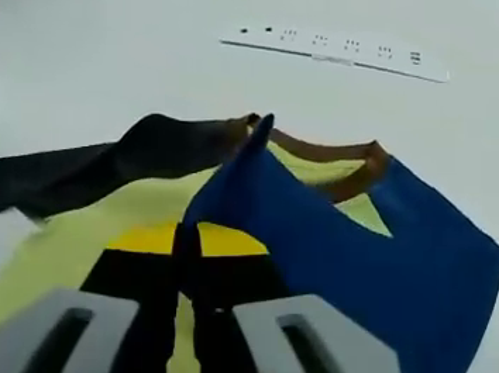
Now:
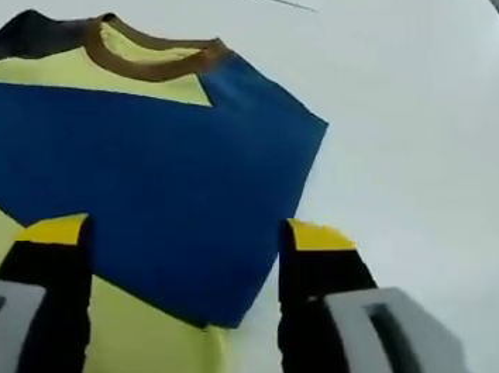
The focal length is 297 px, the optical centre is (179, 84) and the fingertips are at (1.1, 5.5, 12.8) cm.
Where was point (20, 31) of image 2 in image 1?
[150, 142]
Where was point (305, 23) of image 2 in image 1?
[438, 100]
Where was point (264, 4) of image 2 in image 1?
[398, 82]
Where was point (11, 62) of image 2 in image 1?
[148, 185]
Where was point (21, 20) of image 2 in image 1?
[148, 128]
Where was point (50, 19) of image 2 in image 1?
[178, 120]
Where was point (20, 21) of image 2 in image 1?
[146, 129]
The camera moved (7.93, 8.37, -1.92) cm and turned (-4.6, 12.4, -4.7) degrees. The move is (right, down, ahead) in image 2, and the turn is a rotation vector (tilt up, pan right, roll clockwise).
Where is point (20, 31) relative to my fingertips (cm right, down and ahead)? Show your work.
Match in image 1: (150, 142)
Lens distortion: too large to triangulate
Depth ≈ 27.9 cm
Right of the camera ≈ -16.9 cm
Down from the camera ≈ -5.6 cm
Offset = (right, down, depth) - fingertips = (-16.9, -5.6, 27.9) - (1.1, 5.5, 12.8) = (-18.0, -11.1, 15.1) cm
Between the fingers? no
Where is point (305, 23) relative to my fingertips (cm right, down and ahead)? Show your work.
Match in image 1: (438, 100)
Lens distortion: too large to triangulate
Depth ≈ 29.7 cm
Right of the camera ≈ 13.6 cm
Down from the camera ≈ -6.6 cm
Offset = (right, down, depth) - fingertips = (13.6, -6.6, 29.7) - (1.1, 5.5, 12.8) = (12.5, -12.1, 16.9) cm
Between the fingers? no
